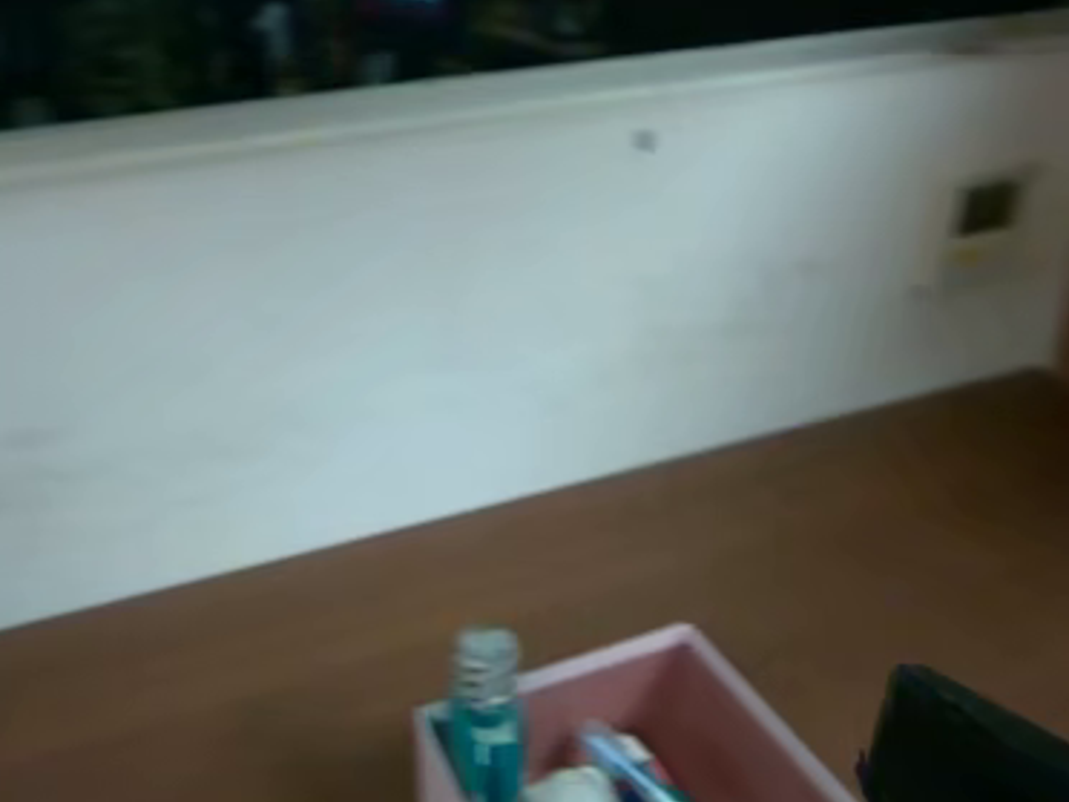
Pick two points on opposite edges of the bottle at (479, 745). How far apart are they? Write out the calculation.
True size ≈ 4.0 cm
Opposite edges: (449, 745), (521, 745)
Size in the image = 521 - 449 = 72 px
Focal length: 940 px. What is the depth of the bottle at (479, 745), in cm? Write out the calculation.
Depth = focal length × true size / size in the image = 940 × 4.0 / 72 = 52.2 cm
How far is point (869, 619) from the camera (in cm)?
74.1
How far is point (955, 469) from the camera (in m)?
0.926
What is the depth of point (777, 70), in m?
0.805
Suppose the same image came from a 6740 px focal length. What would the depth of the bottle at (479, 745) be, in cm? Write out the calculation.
Depth = focal length × true size / size in the image = 6740 × 4.0 / 72 = 374.4 cm
